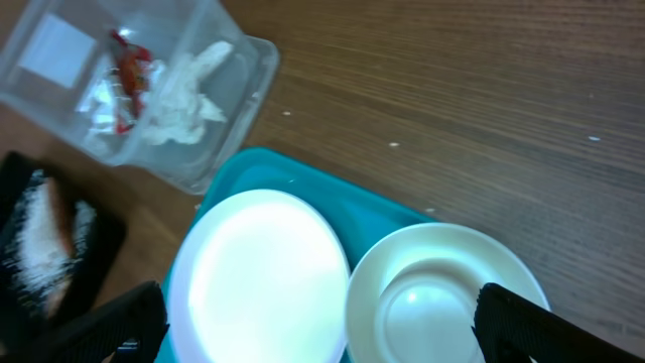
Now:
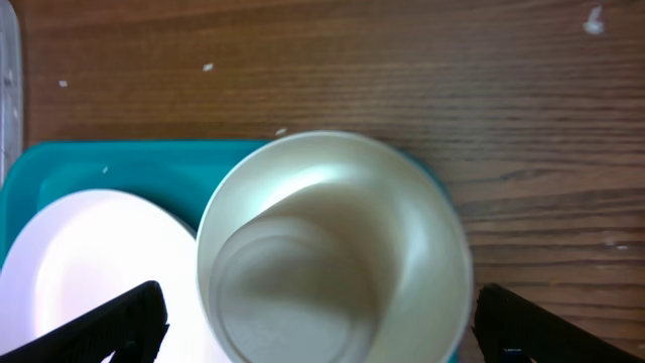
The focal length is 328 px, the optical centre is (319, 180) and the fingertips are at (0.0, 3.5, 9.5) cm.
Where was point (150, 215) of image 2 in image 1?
[316, 227]
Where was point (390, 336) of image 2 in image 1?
out of view
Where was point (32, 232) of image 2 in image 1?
[230, 202]
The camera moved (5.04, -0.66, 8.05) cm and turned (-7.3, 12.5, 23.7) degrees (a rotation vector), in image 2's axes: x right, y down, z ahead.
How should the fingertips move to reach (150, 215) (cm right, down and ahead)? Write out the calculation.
Match in image 1: (316, 227)
Lens distortion: small
Without the rotation = (316, 227) rotated by (7.3, -12.5, -23.7) degrees = (257, 198)
Parallax in x = 257 − 150 = 107 px
Pixels from centre = 257 − 319 = -62 px
Depth = (focal length × move right − pixels from centre × move ahead) / parallax = (328 × 5.04 − (-62) × 8.05) / 107 = (1653.12 − (-499.1)) / 107 = 2152.22 / 107 = 20.1 cm
Right of the camera = (x − centre x) × depth / focal length = (150 − 319) × 20.1 / 328 = -10.4 cm
Down from the camera = (y − centre y) × depth / focal length = (215 − 180) × 20.1 / 328 = 2.1 cm
From the fingertips = (right, down, depth) − fingertips = (-10.4, 2.1, 20.1) − (0.0, 3.5, 9.5) = (-10.4, -1.4, 10.6) cm
If I closed now, would that point be between the fingertips? no
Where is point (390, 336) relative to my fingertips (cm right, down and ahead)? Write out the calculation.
Match in image 1: out of view, so can't triangulate
Depth ≈ 12.9 cm
Right of the camera = (x − centre x) × depth / focal length = (390 − 319) × 12.9 / 328 = 2.8 cm
Down from the camera = (y − centre y) × depth / focal length = (336 − 180) × 12.9 / 328 = 6.1 cm
From the fingertips = (right, down, depth) − fingertips = (2.8, 6.1, 12.9) − (0.0, 3.5, 9.5) = (2.8, 2.6, 3.4) cm
If I closed now, would that point be between the fingertips? no
